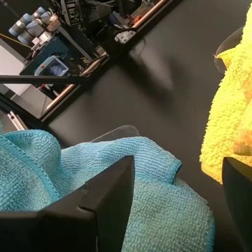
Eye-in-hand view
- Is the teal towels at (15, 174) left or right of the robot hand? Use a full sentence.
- To bring the tool in line with the teal towels at (15, 174), nudge it left.
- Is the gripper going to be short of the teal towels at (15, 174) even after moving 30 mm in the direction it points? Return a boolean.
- False
